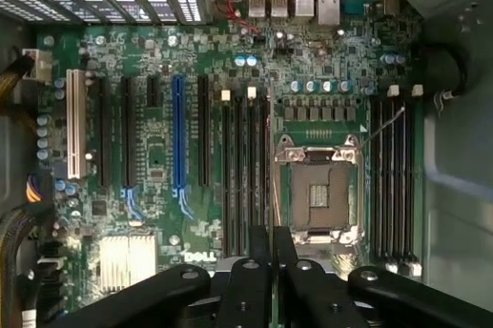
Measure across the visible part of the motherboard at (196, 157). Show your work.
True size ≈ 31.6 cm
Edge pixels: (42, 170), (421, 139)
Apparent size = √((421 − 42)² + (170 − 139)²) = 380 px
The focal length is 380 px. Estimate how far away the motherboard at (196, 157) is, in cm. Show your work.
Distance from the camera = focal length × true size ÷ apparent size = 380 × 31.6 ÷ 380 = 31.6 cm
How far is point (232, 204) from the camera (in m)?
0.31
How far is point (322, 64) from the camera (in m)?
0.31
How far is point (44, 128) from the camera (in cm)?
29.6
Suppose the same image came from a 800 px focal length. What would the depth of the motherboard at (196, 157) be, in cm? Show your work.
Distance from the camera = focal length × true size ÷ apparent size = 800 × 31.6 ÷ 380 = 66.5 cm
